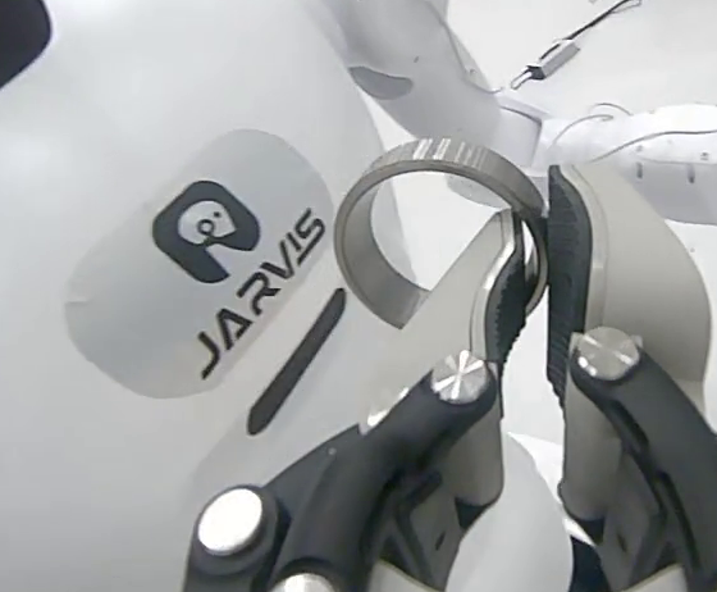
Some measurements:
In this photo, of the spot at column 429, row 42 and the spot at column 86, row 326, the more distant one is the spot at column 429, row 42.
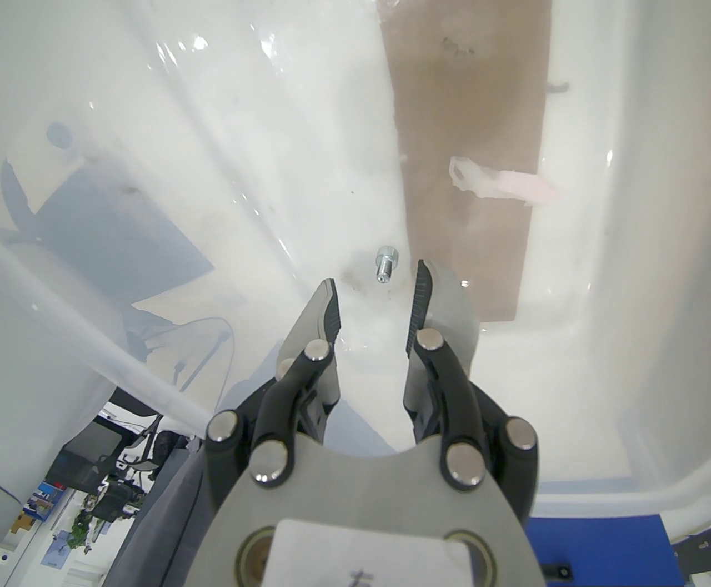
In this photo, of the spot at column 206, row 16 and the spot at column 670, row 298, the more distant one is the spot at column 670, row 298.
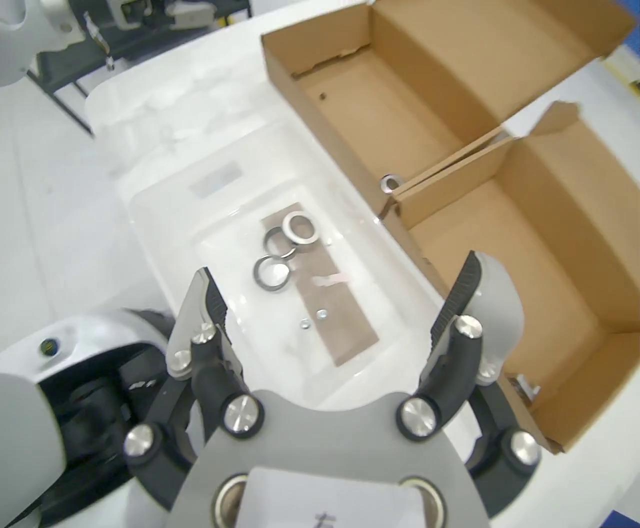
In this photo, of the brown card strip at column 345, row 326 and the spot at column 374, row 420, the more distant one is the brown card strip at column 345, row 326.
